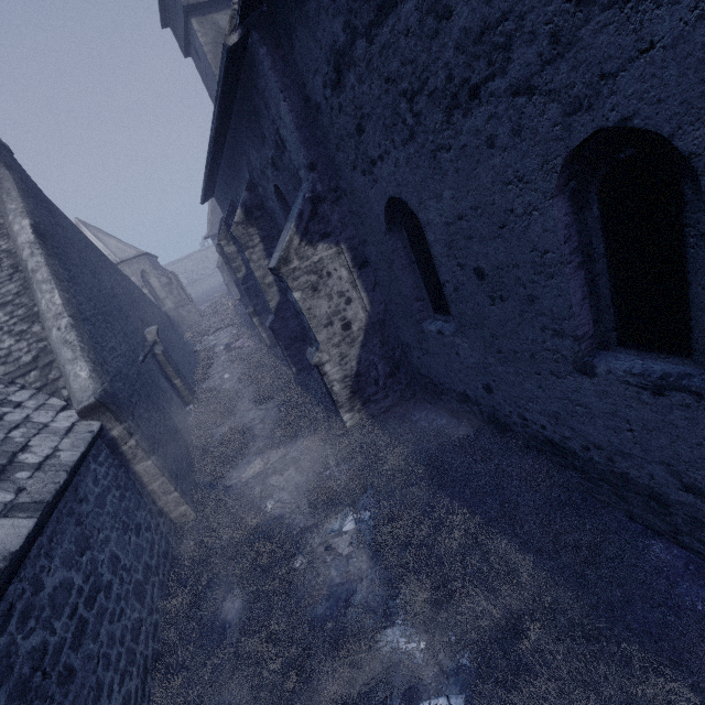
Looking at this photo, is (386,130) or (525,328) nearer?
(525,328)

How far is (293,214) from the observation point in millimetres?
6301

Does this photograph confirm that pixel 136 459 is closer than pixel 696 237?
No

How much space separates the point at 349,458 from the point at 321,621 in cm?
260

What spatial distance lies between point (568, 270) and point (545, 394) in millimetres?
1698

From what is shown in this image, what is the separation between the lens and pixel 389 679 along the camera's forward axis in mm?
3656

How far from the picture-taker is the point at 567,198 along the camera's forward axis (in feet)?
9.91

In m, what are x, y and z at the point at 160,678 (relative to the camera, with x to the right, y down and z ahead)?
(-2.34, 3.96, 4.29)

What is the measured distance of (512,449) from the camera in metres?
5.51

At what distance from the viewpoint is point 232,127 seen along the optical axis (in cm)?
854

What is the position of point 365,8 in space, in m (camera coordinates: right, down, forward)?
(0.13, -3.55, 3.63)

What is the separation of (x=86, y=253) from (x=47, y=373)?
270 inches

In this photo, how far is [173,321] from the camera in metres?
32.4

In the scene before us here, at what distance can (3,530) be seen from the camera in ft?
11.3

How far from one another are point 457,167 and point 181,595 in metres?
7.10

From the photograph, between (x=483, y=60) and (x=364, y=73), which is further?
(x=364, y=73)

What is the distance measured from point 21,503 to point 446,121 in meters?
6.01

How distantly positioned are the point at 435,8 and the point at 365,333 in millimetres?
4808

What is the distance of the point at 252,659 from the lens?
13.8 feet

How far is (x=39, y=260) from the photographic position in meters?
7.81

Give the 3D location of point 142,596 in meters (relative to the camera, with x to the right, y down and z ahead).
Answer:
(-2.93, 3.41, 4.93)

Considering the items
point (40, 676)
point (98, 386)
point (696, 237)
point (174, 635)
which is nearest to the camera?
point (696, 237)

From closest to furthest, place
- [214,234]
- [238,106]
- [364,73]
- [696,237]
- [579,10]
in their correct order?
[579,10] → [696,237] → [364,73] → [238,106] → [214,234]
